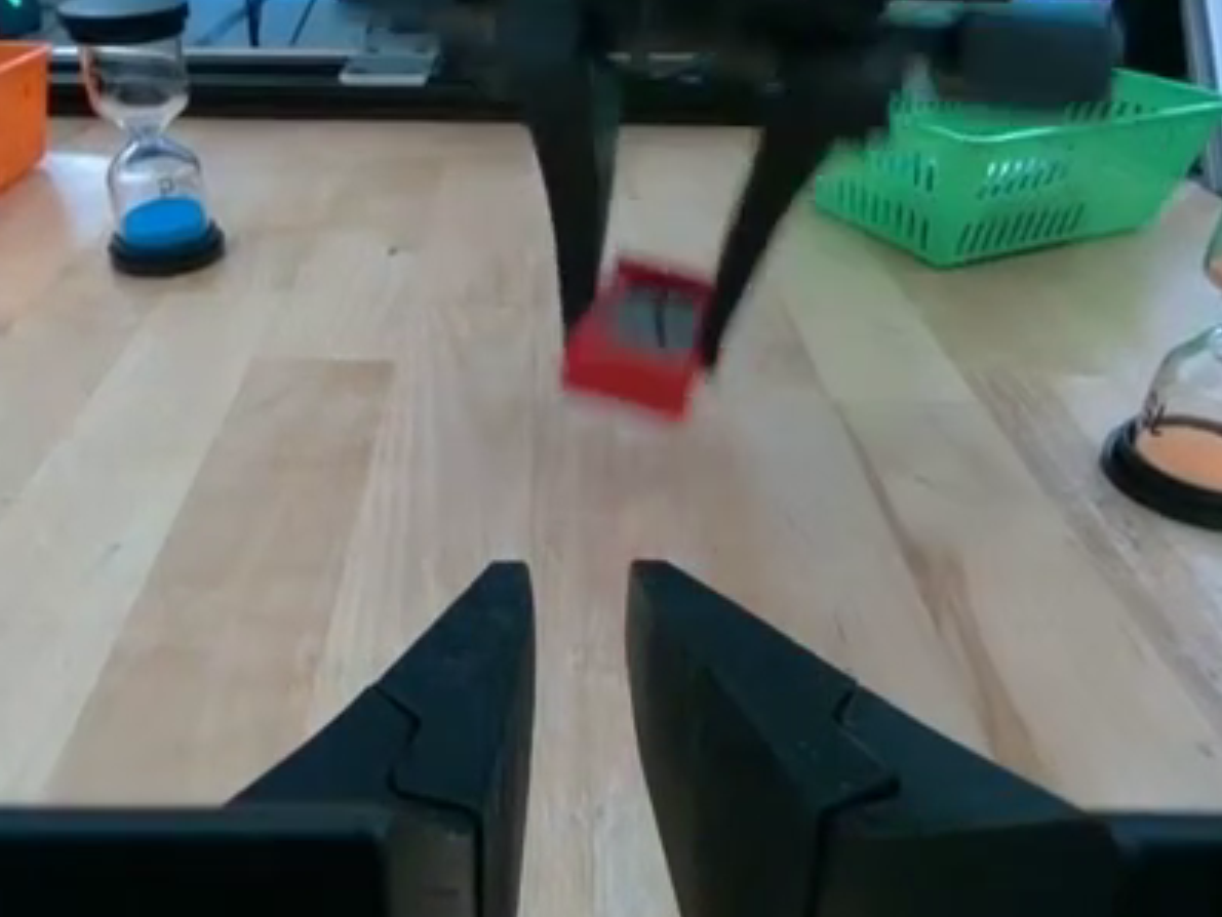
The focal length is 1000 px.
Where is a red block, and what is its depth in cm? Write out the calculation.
Position in the image: (632, 343)
Endpoints: (584, 318), (696, 351)
Size in the image = √((696 − 584)² + (351 − 318)²) = 117 px
Actual size ≈ 3.0 cm
Depth = focal length × actual size / size in the image = 1000 × 3.0 / 117 = 25.6 cm
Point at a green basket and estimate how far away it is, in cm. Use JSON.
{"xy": [980, 183], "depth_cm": 37.2}
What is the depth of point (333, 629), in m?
0.23
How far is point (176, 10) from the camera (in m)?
0.36
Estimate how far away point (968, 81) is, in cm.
21.2
